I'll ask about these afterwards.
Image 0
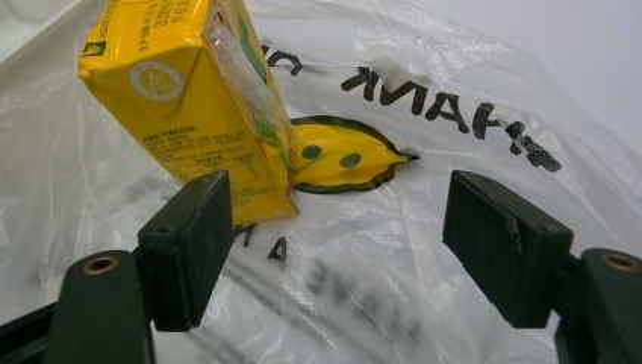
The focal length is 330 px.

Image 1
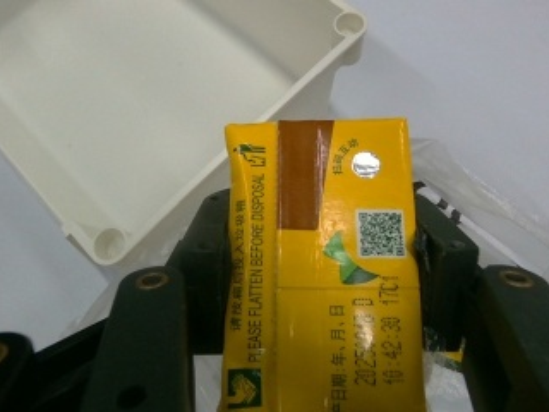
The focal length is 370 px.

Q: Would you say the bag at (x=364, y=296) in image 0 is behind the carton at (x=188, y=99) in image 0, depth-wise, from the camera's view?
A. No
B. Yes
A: B
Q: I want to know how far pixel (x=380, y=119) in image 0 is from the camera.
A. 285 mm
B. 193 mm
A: B
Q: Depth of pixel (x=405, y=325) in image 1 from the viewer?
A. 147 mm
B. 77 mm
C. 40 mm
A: B
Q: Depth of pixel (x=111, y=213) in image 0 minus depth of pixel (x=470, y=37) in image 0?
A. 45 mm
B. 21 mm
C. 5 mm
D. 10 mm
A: A
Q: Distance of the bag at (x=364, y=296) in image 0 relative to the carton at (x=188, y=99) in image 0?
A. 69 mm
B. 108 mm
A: B
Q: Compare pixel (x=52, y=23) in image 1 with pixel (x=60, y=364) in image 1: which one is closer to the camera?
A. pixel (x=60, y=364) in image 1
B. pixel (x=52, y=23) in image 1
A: A
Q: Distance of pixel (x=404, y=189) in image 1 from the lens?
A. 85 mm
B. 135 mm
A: A
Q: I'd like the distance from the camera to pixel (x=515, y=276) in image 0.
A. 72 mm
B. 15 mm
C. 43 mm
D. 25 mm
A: A
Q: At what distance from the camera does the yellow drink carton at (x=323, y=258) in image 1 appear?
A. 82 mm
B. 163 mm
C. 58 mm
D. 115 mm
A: A
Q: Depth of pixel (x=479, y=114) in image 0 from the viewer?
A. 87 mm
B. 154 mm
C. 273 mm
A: B
